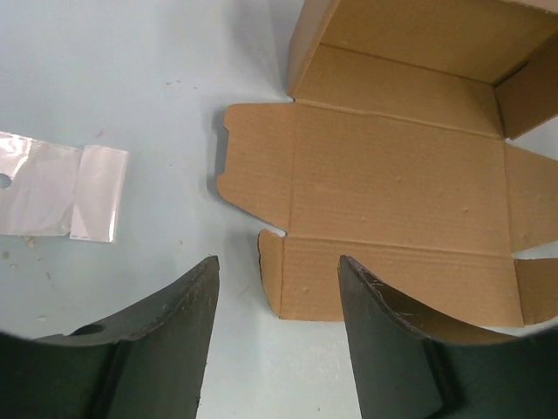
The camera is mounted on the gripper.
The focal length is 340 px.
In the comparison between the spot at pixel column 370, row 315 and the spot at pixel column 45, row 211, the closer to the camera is the spot at pixel column 370, row 315.
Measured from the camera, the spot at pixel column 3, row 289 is 0.165 m away.
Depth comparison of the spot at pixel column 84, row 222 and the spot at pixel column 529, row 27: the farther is the spot at pixel column 529, row 27.
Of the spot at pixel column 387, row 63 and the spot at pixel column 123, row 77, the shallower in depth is the spot at pixel column 123, row 77.
